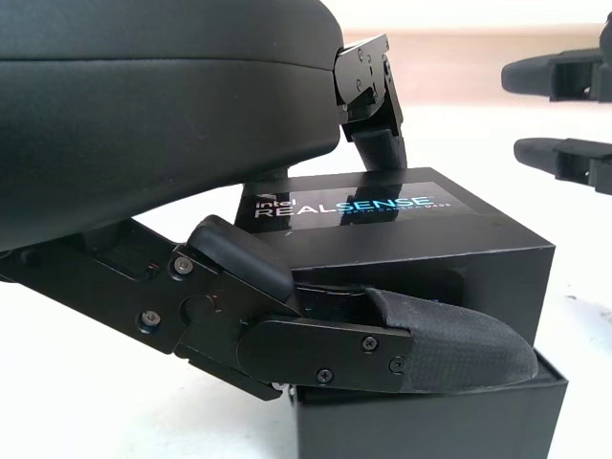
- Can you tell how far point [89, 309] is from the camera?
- Close to 75 millimeters.
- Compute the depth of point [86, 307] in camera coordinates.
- I'd say 75 millimeters.
